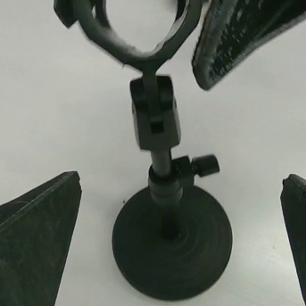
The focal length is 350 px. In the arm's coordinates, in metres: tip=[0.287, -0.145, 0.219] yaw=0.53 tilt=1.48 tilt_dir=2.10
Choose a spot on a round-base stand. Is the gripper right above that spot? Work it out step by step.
Round-base stand: pixel (171, 236)
Where the gripper would land: (196, 284)
Gap right in the image ≈ -0.021 m
Gap up in the image ≈ 0.039 m
Image right, in the arm's axes = (cos(yaw), sin(yaw)) = (cos(0.53), sin(0.53)) = (0.863, 0.506)
Image up, in the arm's axes = (-sin(yaw), cos(yaw)) = (-0.506, 0.863)
Move = gap right × image right + gap up × image up = -0.021 × (0.863, 0.506) + 0.039 × (-0.506, 0.863) = (-0.038, 0.023) m
Goal = tip + move = (0.287, -0.145) + (-0.038, 0.023) = (0.249, -0.122) m
Distance to move = √((-0.038)² + 0.023²) = 0.044 m
Lined up (within 0.02 m)? 0.044 ≥ 0.02, so no
